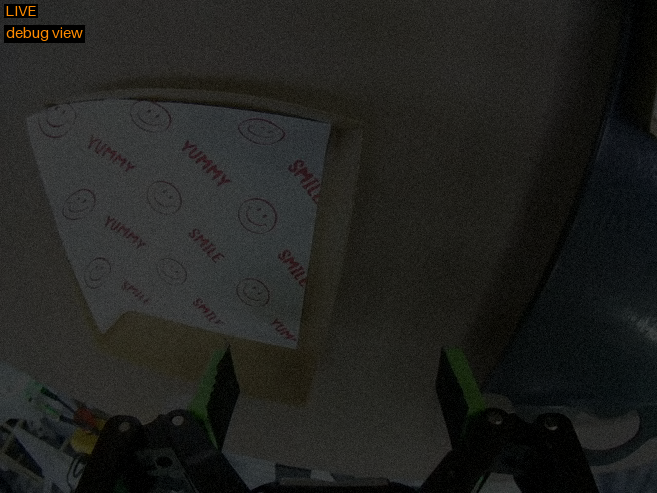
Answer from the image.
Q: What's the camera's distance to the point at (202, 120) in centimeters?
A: About 12.7 centimeters
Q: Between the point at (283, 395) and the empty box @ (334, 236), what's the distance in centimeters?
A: About 8.9 centimeters
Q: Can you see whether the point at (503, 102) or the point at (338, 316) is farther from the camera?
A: The point at (338, 316)
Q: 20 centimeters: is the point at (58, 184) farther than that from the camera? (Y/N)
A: N
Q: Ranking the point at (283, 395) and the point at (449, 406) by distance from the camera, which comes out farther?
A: The point at (283, 395)
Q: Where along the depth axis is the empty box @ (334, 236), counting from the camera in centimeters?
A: About 16.3 centimeters
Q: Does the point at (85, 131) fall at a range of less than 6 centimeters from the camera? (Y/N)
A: N
